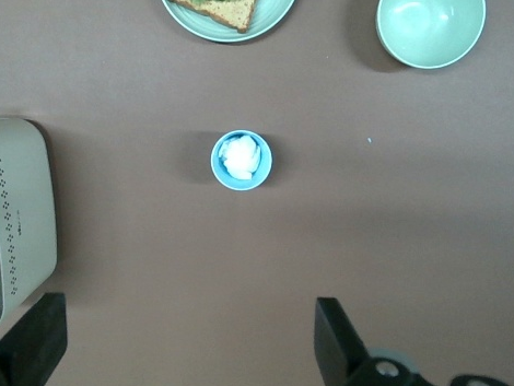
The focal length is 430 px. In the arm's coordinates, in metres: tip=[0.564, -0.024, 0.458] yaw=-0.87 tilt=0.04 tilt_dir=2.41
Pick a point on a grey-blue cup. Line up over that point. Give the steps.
Grey-blue cup: at (242, 161)
Where the gripper would land: (222, 177)
Gap right in the picture ≈ 0.027 m
Gap up in the picture ≈ 0.019 m
Picture right, in the arm's axes = (cos(yaw), sin(yaw)) = (cos(-0.87), sin(-0.87)) = (0.645, -0.764)
Picture up, in the arm's axes = (-sin(yaw), cos(yaw)) = (0.764, 0.645)
Move = gap right · picture right + gap up · picture up = 0.027 · (0.645, -0.764) + 0.019 · (0.764, 0.645) = (0.032, -0.008) m
New position = tip + move = (0.564, -0.024) + (0.032, -0.008) = (0.596, -0.032) m
Distance to move = √(0.032² + (-0.008)²) = 0.033 m
Lined up to begin with (within 0.02 m)? 0.033 ≥ 0.02, so no
